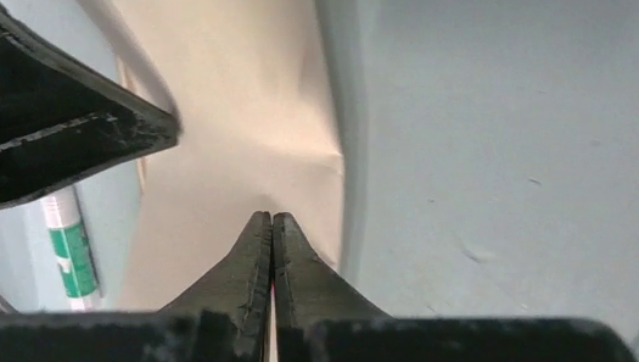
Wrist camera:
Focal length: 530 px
Given pixel (46, 245) and pixel (192, 106), return the one farther from the camera.
a: pixel (192, 106)
b: pixel (46, 245)
Answer:
b
From this vantage point, how far off is pixel (124, 54)?
a: 42.4 centimetres
b: 23.6 centimetres
Answer:
b
Pick the farther one: pixel (208, 181) or pixel (601, 210).
a: pixel (601, 210)
b: pixel (208, 181)
Answer:
b
Depth of pixel (392, 81) from the viewer?
a: 35.3 centimetres
b: 16.6 centimetres
Answer:
b
What's the camera depth reading for pixel (629, 234)?
a: 14.3 centimetres
b: 4.8 centimetres
c: 8.3 centimetres
Answer:
a
Length of the straight line joining pixel (629, 234) and pixel (208, 181)?
a: 10.2 centimetres
b: 16.0 centimetres
c: 24.9 centimetres
Answer:
b
